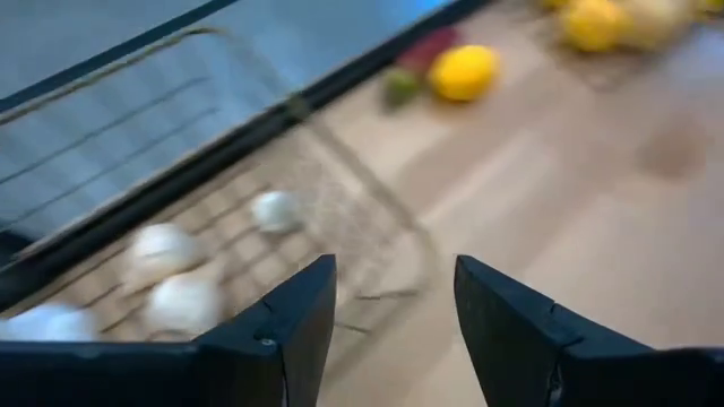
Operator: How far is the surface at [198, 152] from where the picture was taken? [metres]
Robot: Roughly 0.323 m from the viewpoint.
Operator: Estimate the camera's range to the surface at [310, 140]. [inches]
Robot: The surface at [310, 140] sits about 13.7 in away.
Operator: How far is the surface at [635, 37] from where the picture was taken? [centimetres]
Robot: Close to 41.3 cm.
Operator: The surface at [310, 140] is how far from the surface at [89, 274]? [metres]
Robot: Around 0.210 m.
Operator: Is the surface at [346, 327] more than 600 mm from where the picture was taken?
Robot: no
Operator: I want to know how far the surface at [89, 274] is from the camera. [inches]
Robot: The camera is 11.2 in from the surface at [89, 274].
